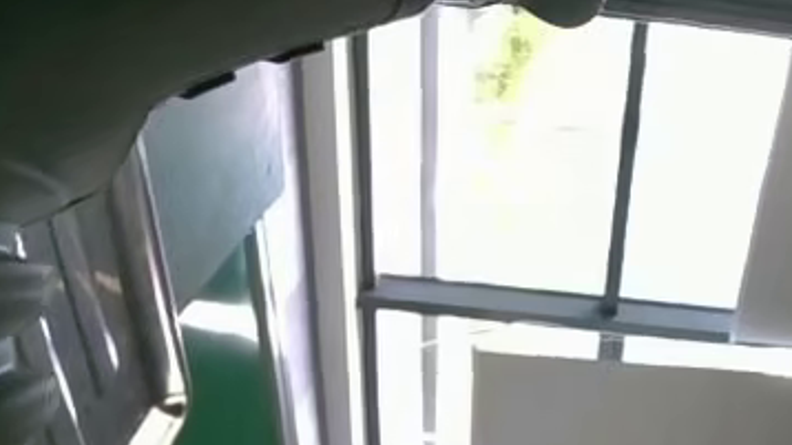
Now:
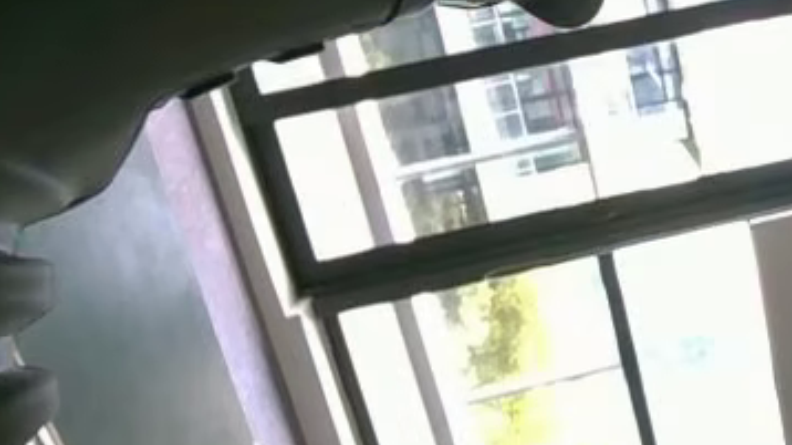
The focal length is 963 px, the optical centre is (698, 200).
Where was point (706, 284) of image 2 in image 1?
[729, 88]
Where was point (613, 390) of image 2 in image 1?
[603, 155]
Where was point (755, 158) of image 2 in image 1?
out of view
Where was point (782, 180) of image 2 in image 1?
out of view
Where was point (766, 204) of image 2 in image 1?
out of view
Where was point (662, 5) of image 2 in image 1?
out of view
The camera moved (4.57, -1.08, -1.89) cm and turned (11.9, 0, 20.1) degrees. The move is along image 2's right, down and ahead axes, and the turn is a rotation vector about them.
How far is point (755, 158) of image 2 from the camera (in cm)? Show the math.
Same point in image 1: out of view, so can't triangulate
Depth by eye ≈ 277.9 cm
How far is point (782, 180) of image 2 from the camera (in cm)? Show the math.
Same point in image 1: out of view, so can't triangulate
Depth by eye ≈ 278.6 cm
